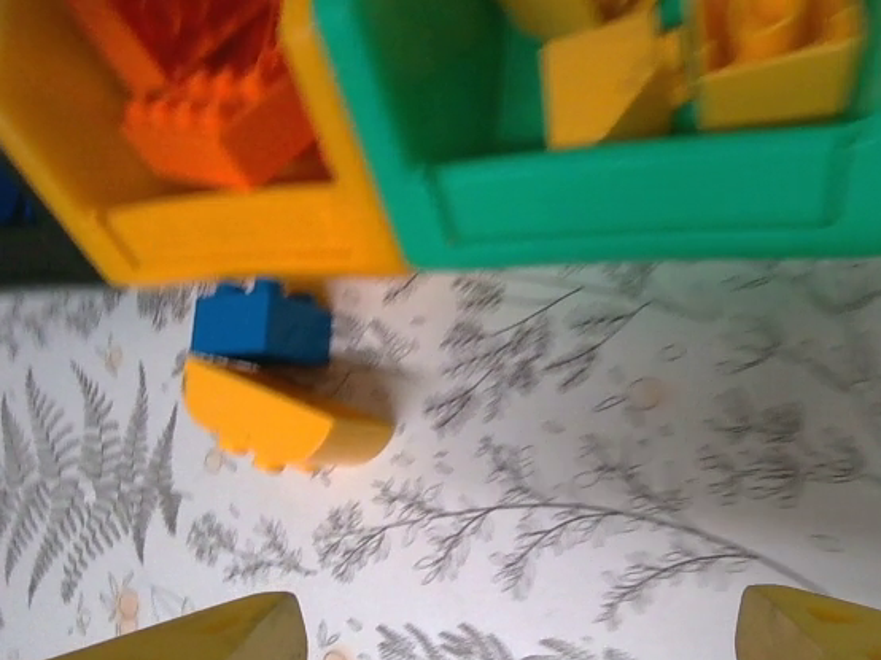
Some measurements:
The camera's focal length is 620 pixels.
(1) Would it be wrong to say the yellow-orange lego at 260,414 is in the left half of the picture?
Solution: no
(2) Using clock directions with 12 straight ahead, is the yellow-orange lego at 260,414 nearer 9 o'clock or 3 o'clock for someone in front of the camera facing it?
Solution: 3 o'clock
